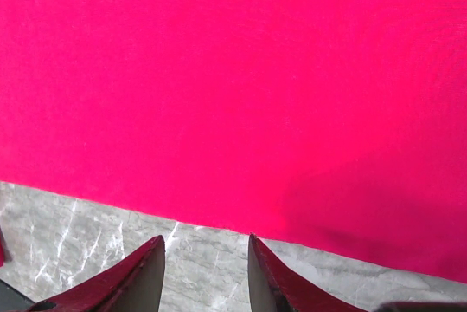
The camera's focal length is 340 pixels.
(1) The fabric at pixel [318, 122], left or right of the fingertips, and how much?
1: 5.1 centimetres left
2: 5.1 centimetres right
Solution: 2
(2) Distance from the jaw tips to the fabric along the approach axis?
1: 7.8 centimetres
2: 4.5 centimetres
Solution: 2
